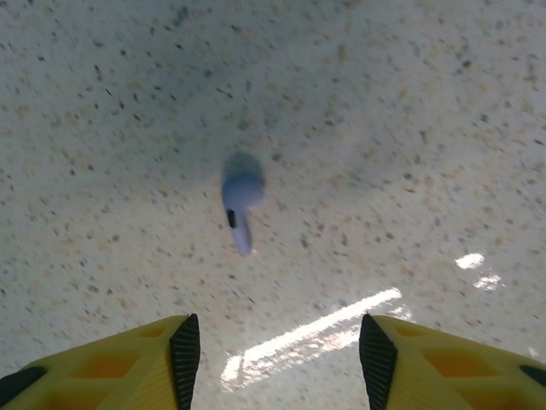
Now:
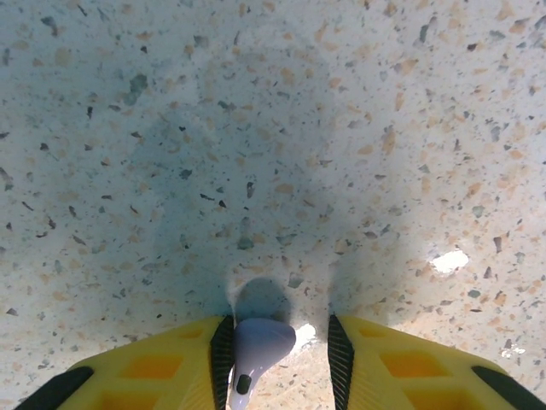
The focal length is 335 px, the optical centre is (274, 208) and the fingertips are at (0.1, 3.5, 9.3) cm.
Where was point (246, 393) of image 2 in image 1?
[237, 227]
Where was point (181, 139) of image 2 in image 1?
[207, 50]
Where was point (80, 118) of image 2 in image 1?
[146, 34]
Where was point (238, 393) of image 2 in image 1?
[231, 227]
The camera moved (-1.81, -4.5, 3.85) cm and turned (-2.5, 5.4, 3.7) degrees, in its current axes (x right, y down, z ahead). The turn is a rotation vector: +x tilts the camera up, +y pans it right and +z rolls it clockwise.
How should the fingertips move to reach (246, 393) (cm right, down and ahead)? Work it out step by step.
Match in image 1: (237, 227)
Lens distortion: small
Corrected for the turn = (237, 227) rotated by (2.5, -5.4, -3.7) degrees = (206, 216)
Parallax in y = 216 - 393 = -177 px
Pixels from centre = 216 - 208 = 8 px
Depth = (focal length * move down - pixels from centre * move ahead) / parallax = (335 * (-4.5) - 8 * 3.85) / (-177) = (-1507.5 - 30.8) / (-177) = -1538.3 / (-177) = 8.7 cm
Right of the camera = (x - centre x) * depth / focal length = (246 - 274) * 8.7 / 335 = -0.7 cm
Down from the camera = (y - centre y) * depth / focal length = (393 - 208) * 8.7 / 335 = 4.8 cm
Offset = (right, down, depth) - fingertips = (-0.7, 4.8, 8.7) - (0.1, 3.5, 9.3) = (-0.8, 1.3, -0.6) cm
Is that point where the fingertips would close? yes
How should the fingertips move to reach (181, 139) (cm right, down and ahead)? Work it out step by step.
Match in image 1: (207, 50)
Lens distortion: small
Corrected for the turn = (207, 50) rotated by (2.5, -5.4, -3.7) degrees = (160, 33)
Parallax in y = 33 - 139 = -106 px
Pixels from centre = 33 - 208 = -175 px
Depth = (focal length * move down - pixels from centre * move ahead) / parallax = (335 * (-4.5) - (-175) * 3.85) / (-106) = (-1507.5 - (-673.75)) / (-106) = -833.75 / (-106) = 7.9 cm
Right of the camera = (x - centre x) * depth / focal length = (181 - 274) * 7.9 / 335 = -2.2 cm
Down from the camera = (y - centre y) * depth / focal length = (139 - 208) * 7.9 / 335 = -1.6 cm
Offset = (right, down, depth) - fingertips = (-2.2, -1.6, 7.9) - (0.1, 3.5, 9.3) = (-2.3, -5.1, -1.4) cm
Is that point where the fingertips would close? no
